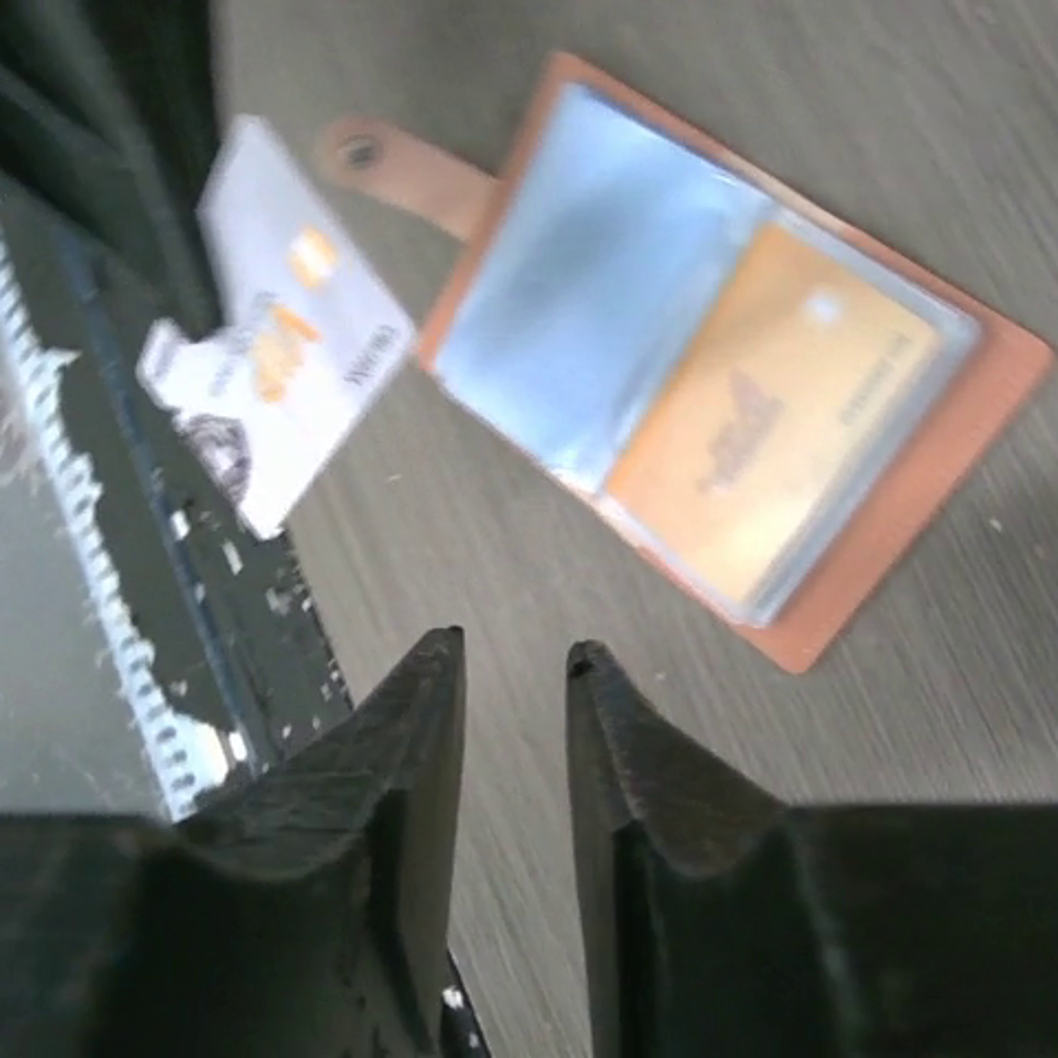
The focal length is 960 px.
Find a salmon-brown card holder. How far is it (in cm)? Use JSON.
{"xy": [759, 386], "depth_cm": 24.5}
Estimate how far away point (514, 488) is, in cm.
30.5
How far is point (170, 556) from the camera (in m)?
0.396
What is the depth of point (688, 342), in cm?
25.5
